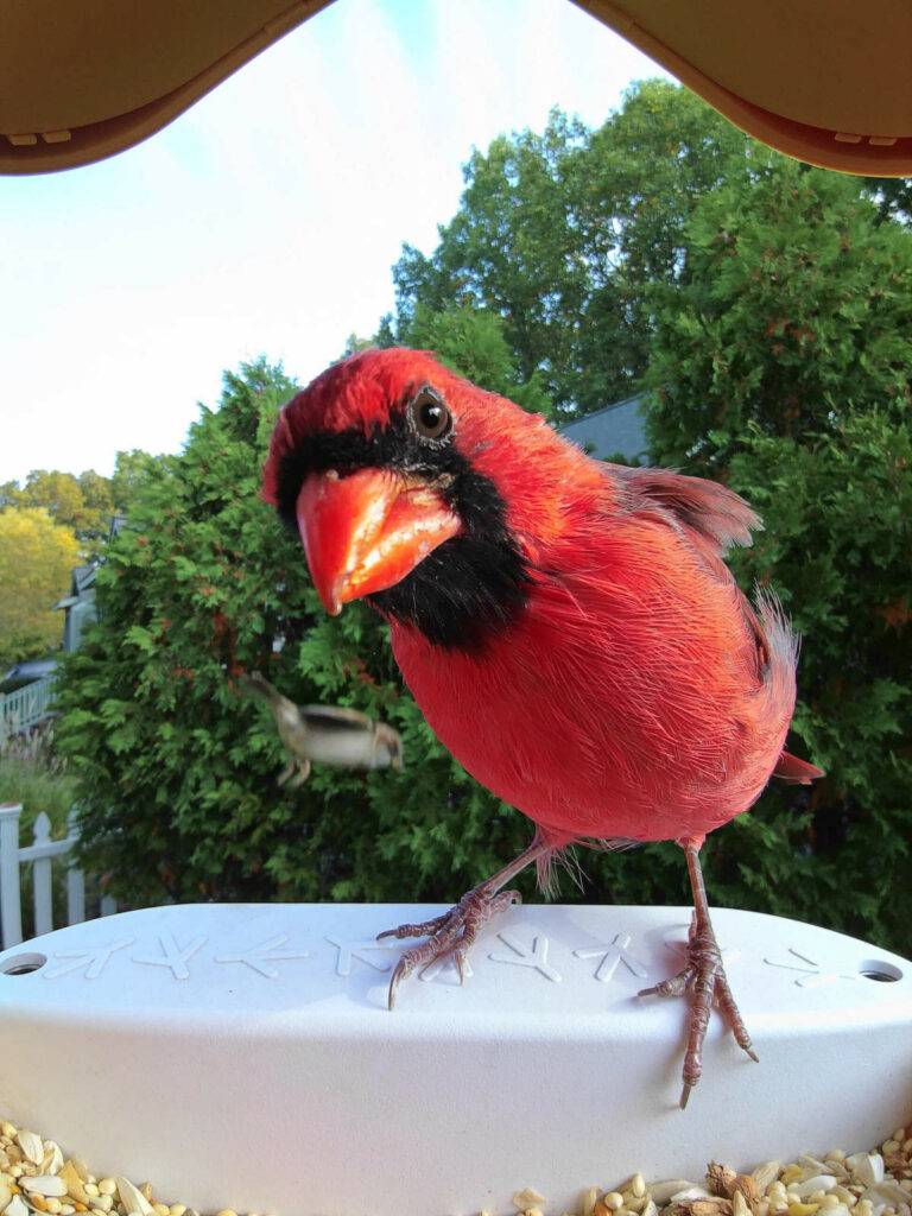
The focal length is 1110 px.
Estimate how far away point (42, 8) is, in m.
0.157
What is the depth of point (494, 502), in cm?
19.0
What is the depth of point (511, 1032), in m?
0.248
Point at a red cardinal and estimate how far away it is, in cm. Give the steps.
Position in the image: (544, 622)
Opposite edges: (343, 367), (751, 1055)
Span in the image = sqrt((751 - 343)^2 + (1055 - 367)^2) = 800 px
Physical span ≈ 15.0 cm
Depth = focal length * physical span / span in the image = 1110 * 15.0 / 800 = 20.8 cm
